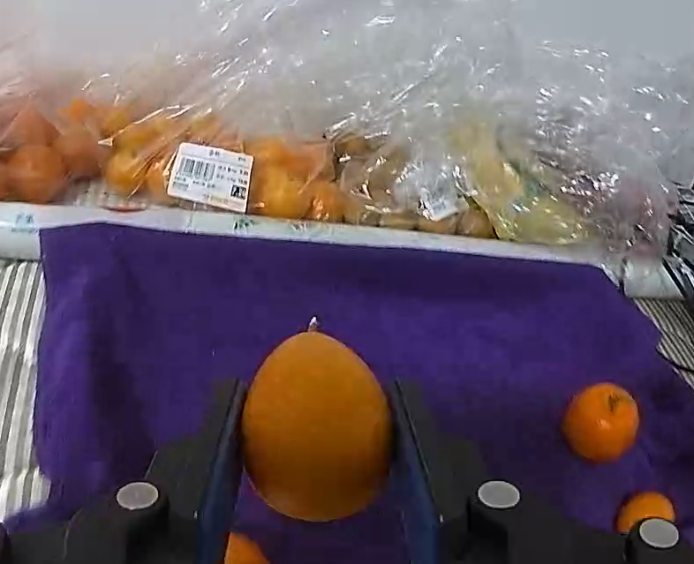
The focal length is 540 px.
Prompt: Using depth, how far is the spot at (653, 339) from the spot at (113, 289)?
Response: 13.0 in

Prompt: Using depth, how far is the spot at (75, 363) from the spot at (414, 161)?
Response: 10.1 in

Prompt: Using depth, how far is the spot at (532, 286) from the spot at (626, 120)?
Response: 6.4 in

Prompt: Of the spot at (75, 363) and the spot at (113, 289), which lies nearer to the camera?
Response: the spot at (75, 363)

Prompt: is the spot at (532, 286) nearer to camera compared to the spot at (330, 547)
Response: no

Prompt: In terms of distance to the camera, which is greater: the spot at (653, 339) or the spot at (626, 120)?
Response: the spot at (626, 120)

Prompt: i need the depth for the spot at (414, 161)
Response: 14.5 in

